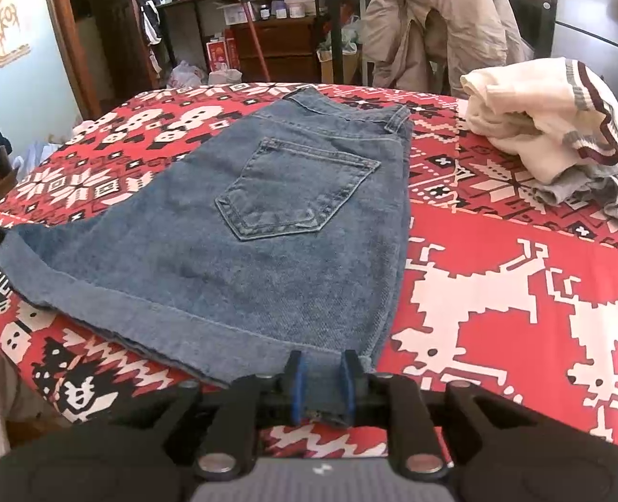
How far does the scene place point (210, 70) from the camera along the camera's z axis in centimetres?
195.2

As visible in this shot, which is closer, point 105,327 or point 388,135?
point 105,327

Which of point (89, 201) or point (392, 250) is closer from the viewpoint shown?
point (392, 250)

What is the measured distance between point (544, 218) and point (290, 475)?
1.004 ft

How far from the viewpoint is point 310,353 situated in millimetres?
158

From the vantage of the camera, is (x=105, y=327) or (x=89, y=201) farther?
(x=89, y=201)

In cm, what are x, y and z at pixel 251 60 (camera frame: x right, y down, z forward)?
(-32.0, -105.4, 172.4)

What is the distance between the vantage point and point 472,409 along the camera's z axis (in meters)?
0.07

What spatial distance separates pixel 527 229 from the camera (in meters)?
0.25

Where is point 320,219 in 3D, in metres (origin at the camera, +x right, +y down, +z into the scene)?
(0.009, -0.023, 0.256)

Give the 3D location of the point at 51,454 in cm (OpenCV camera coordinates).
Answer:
(-4.9, 3.7, 4.5)

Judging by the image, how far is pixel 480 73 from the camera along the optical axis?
1.120 ft

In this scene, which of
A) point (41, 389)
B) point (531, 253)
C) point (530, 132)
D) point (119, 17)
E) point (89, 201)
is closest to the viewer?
point (41, 389)

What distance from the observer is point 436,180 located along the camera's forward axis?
31.3cm

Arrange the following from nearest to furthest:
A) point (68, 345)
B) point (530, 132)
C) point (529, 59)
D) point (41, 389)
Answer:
point (41, 389) < point (68, 345) < point (530, 132) < point (529, 59)

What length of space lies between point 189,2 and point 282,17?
0.71 metres

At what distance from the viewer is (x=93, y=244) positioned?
0.860 ft

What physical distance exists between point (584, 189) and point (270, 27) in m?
1.77

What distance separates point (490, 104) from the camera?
286mm

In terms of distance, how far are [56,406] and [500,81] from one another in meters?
0.49

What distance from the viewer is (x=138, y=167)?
15.44 inches

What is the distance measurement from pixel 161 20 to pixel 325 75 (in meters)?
1.15

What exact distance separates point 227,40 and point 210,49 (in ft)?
0.56
